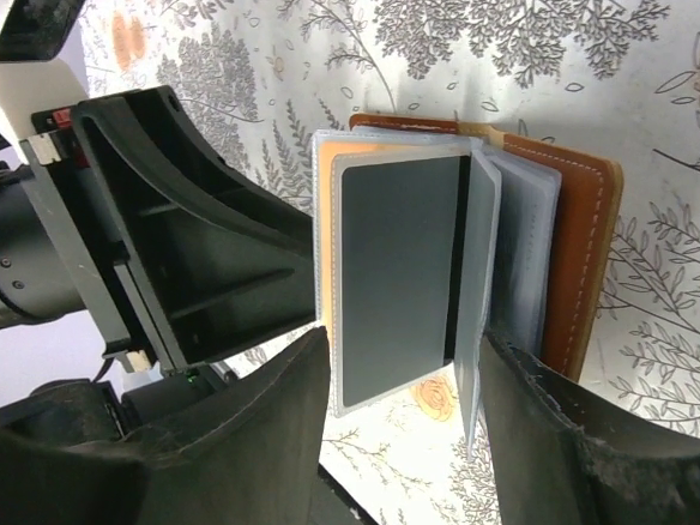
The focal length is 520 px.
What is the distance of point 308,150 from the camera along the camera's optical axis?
0.903 feet

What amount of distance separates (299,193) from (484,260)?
17.3 centimetres

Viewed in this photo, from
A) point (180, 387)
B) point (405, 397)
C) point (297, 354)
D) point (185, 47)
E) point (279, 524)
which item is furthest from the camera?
point (180, 387)

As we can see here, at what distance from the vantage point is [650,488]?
0.139 feet

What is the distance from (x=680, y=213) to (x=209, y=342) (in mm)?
173

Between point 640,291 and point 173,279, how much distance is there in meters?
0.165

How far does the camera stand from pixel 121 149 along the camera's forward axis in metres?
0.177

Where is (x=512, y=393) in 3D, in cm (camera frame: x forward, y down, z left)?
(9.7, 2.6, -3.2)

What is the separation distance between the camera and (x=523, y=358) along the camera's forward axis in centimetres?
11.0

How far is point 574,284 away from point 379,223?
57 mm

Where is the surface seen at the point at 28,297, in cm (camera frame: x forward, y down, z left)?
(20.9, 1.4, 12.1)

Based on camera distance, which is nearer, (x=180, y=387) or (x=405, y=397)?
(x=405, y=397)

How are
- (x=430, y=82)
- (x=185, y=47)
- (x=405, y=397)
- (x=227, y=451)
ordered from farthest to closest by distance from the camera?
(x=185, y=47), (x=405, y=397), (x=430, y=82), (x=227, y=451)

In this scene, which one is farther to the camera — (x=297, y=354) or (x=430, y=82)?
(x=430, y=82)

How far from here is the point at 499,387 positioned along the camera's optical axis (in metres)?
0.111

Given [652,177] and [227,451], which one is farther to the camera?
[652,177]

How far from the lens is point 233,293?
0.204 m

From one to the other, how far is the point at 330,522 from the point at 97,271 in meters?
0.250

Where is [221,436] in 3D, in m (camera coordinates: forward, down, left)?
(0.074, 0.025, 0.018)

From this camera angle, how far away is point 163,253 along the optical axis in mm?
200

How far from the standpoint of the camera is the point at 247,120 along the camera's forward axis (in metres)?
0.320

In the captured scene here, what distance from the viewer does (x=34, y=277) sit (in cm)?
20.4

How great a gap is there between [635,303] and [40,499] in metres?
0.159
